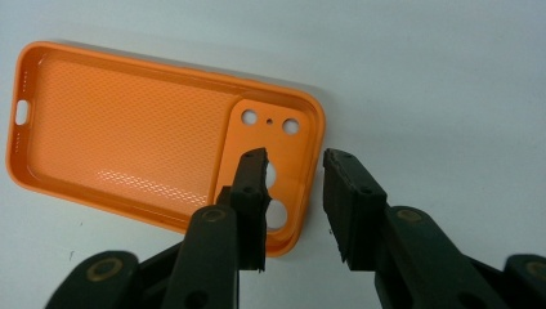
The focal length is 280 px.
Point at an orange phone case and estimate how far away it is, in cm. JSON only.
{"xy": [133, 133], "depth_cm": 14.1}
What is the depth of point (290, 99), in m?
0.127
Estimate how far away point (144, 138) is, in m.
0.140
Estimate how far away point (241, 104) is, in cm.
13.3
